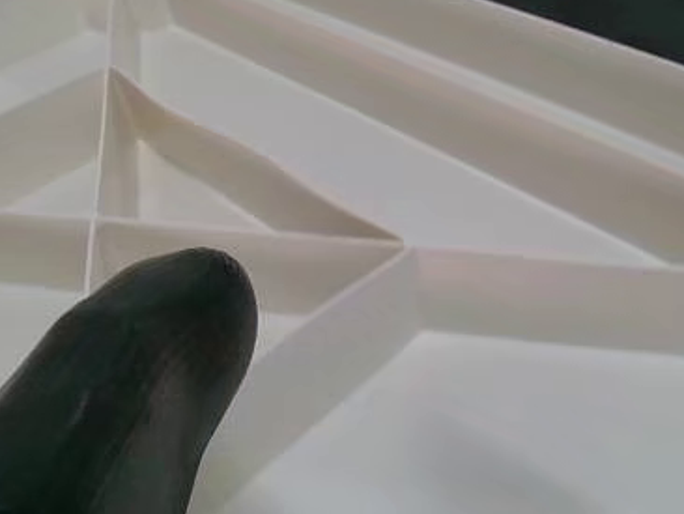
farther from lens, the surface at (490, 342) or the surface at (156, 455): surface at (490, 342)
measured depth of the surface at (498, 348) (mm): 176
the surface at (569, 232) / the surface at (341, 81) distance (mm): 111
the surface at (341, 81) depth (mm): 276
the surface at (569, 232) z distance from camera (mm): 203
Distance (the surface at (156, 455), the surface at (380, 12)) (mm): 261
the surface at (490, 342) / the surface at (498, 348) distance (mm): 2
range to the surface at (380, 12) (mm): 305
